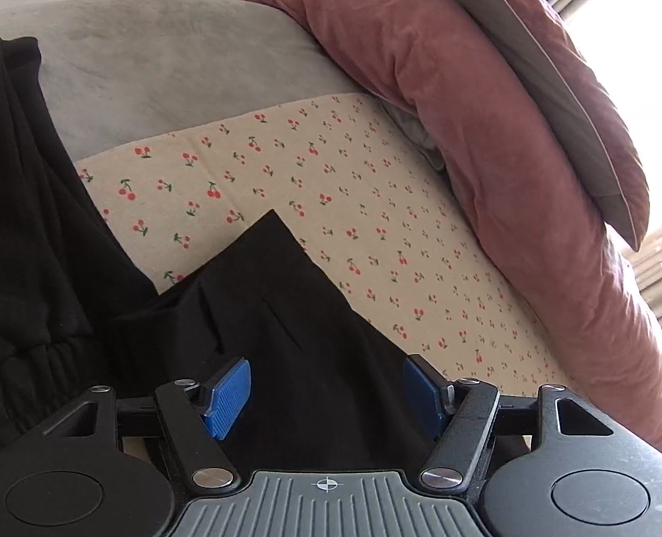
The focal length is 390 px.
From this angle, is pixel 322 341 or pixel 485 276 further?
pixel 485 276

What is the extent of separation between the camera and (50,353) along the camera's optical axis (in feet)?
0.47

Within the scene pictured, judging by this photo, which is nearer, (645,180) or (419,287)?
(419,287)

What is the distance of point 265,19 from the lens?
1.546 feet

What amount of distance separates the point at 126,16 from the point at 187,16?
0.08 meters

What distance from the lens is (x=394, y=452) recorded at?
0.28m

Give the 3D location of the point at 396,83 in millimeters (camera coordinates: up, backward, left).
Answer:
(267, -516, -95)

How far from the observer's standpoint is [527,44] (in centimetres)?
48.1

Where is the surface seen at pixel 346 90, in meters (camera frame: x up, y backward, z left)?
(0.260, -0.530, -0.022)

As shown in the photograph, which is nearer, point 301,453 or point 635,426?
point 301,453

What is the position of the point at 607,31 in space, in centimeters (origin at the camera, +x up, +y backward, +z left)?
(137.6, -152.0, -160.4)

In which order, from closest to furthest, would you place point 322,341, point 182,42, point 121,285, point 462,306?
1. point 121,285
2. point 322,341
3. point 182,42
4. point 462,306

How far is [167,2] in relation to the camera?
36.4 centimetres

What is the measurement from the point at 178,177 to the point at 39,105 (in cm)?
12.9

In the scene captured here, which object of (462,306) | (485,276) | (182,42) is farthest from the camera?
(485,276)

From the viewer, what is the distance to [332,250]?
0.37 meters

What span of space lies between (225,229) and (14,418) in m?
0.21

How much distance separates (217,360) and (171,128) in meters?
0.21

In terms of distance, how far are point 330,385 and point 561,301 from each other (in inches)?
16.93

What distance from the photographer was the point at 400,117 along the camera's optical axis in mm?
577

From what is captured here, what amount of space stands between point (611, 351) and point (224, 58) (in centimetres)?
71.4

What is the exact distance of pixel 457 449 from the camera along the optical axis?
0.07 meters

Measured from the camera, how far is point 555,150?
512mm
